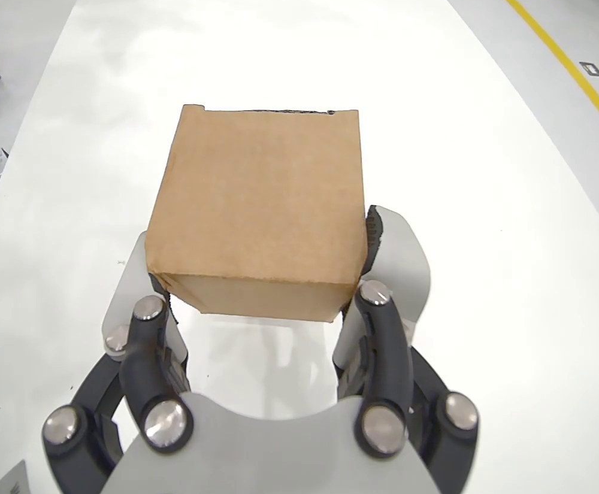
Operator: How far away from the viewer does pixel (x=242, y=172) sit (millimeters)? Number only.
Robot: 111
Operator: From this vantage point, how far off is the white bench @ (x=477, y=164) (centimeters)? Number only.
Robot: 30.4
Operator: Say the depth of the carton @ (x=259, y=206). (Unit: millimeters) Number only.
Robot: 106
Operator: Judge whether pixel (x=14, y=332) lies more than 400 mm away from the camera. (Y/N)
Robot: N
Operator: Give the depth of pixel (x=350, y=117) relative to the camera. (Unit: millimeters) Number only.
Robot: 124
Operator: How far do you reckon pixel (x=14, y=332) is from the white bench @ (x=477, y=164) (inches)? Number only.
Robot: 17.3
